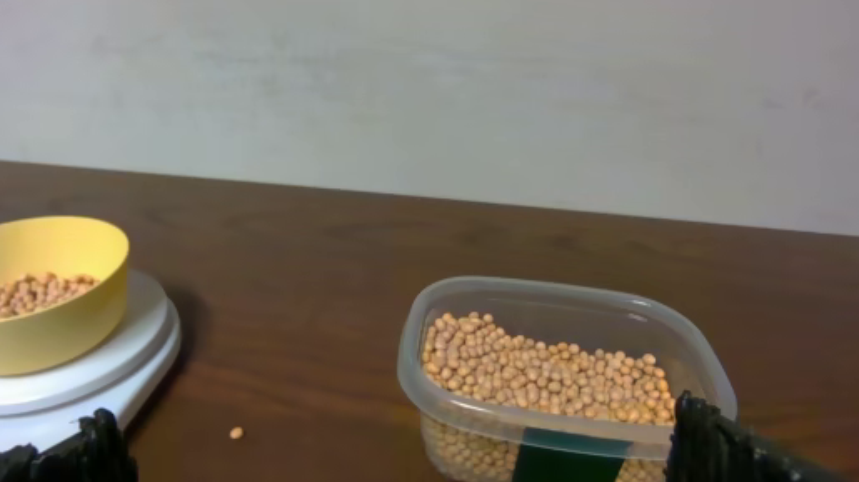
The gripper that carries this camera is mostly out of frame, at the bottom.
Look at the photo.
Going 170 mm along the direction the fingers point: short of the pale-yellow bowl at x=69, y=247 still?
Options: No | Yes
Yes
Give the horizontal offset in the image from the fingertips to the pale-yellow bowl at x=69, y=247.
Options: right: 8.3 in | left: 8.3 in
left: 8.3 in
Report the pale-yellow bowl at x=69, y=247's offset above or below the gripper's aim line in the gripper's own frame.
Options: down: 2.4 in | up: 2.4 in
down: 2.4 in
